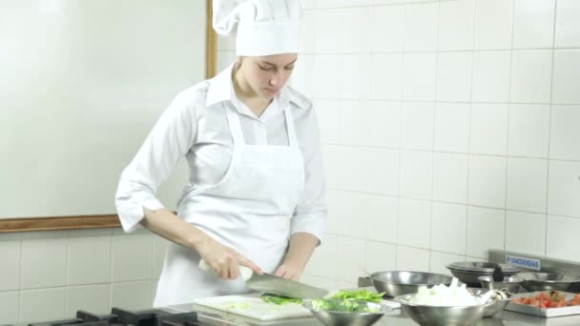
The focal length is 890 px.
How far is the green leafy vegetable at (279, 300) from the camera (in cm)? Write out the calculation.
Endpoints: (261, 297), (301, 302)
Real size: about 9.9 cm
Size in pixels = sqrt((301 - 261)^2 + (302 - 297)^2) = 40 px
Depth = focal length * real size / size in pixels = 890 * 9.9 / 40 = 220.3 cm
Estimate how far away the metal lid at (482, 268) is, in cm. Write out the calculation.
Endpoints: (448, 264), (519, 270)
Real size: about 21.1 cm
Size in pixels = sqrt((519 - 448)^2 + (270 - 264)^2) = 71 px
Depth = focal length * real size / size in pixels = 890 * 21.1 / 71 = 264.5 cm
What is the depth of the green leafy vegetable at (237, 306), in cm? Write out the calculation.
Endpoints: (227, 305), (250, 305)
Real size: about 5.2 cm
Size in pixels = 250 - 227 = 23 px
Depth = focal length * real size / size in pixels = 890 * 5.2 / 23 = 201.2 cm
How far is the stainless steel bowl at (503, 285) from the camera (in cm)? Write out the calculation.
Endpoints: (478, 280), (522, 280)
Real size: about 11.0 cm
Size in pixels = 522 - 478 = 44 px
Depth = focal length * real size / size in pixels = 890 * 11.0 / 44 = 222.5 cm
